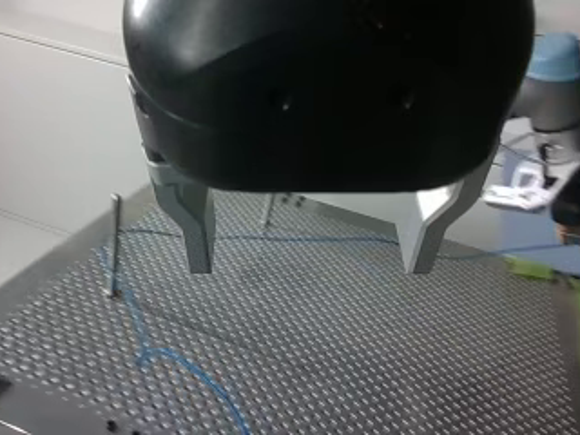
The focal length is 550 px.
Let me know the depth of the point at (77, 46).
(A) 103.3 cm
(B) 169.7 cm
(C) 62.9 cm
(B) 169.7 cm
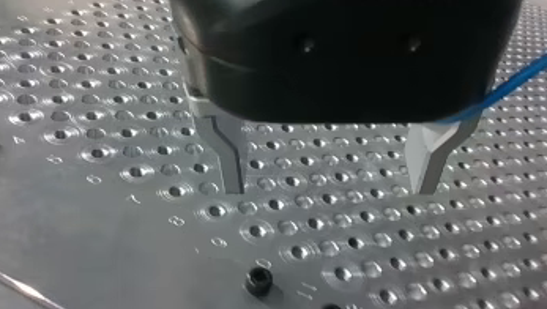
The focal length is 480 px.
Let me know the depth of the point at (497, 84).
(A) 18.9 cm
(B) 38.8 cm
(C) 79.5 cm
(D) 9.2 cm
(B) 38.8 cm
